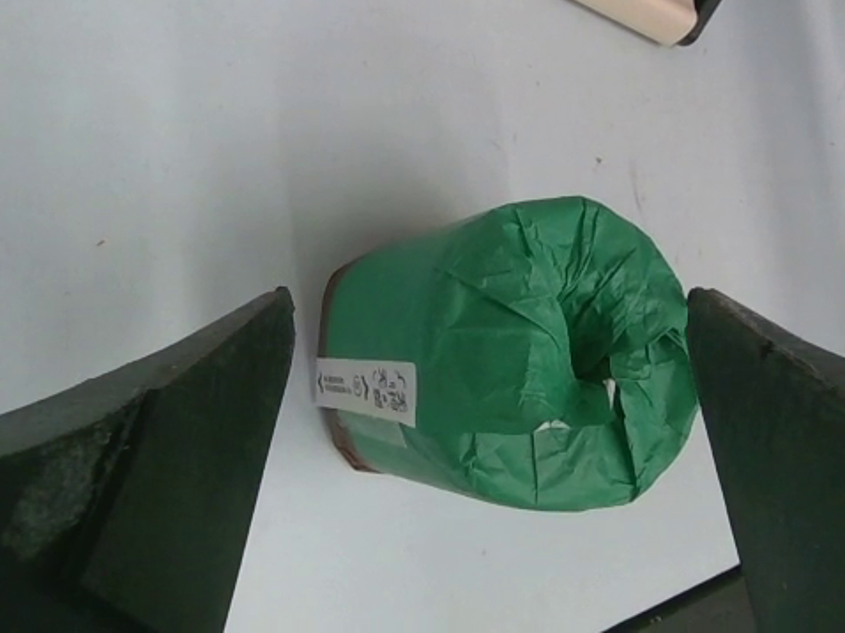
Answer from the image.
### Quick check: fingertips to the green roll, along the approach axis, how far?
Around 1.5 centimetres

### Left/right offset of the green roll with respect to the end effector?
Right by 0.4 centimetres

